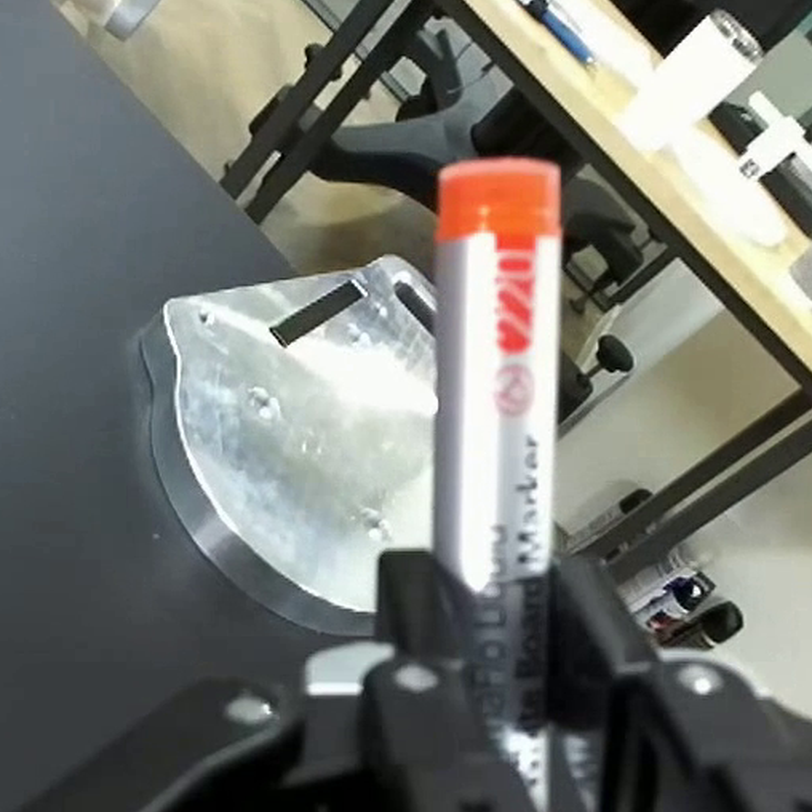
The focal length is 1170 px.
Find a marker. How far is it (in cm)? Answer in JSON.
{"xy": [496, 194], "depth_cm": 16.0}
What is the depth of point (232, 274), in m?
0.58
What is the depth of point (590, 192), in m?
2.58
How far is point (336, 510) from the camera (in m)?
0.49
